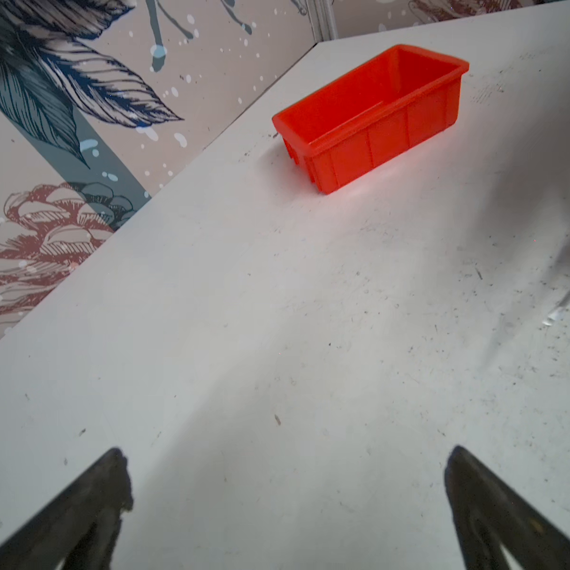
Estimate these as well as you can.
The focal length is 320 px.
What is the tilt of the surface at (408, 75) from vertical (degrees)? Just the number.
7
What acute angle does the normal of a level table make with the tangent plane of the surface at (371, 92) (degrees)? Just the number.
7
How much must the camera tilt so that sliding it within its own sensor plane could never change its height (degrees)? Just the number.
44
